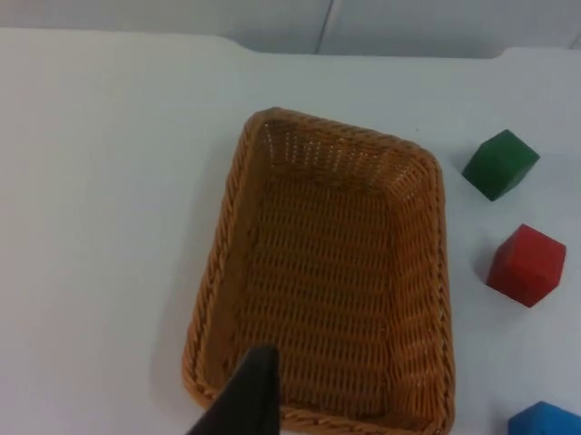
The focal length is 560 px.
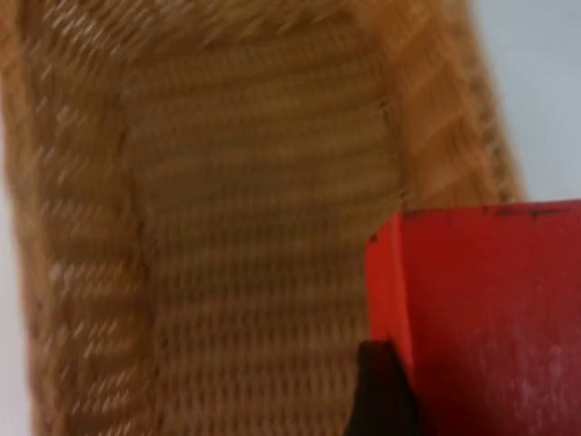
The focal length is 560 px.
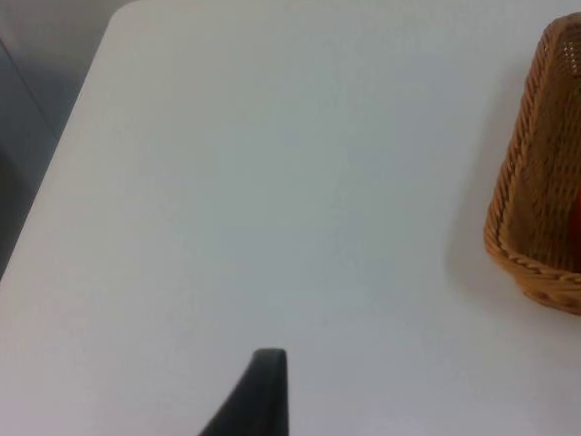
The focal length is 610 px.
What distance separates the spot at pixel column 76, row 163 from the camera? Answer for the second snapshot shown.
9.5 inches
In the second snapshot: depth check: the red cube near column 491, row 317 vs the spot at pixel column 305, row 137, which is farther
The spot at pixel column 305, row 137
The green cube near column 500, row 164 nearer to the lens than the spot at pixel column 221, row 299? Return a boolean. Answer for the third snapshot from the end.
False
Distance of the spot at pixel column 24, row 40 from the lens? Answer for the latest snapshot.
32.5 inches
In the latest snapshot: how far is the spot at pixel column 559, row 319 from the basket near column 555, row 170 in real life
5.3 inches
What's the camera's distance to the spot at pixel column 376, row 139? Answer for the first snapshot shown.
21.3 inches
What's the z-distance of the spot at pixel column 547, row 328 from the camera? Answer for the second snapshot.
3.7 inches
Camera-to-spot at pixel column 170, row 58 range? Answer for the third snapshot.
27.1 inches
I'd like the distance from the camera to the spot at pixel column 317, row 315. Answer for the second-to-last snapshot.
10.3 inches
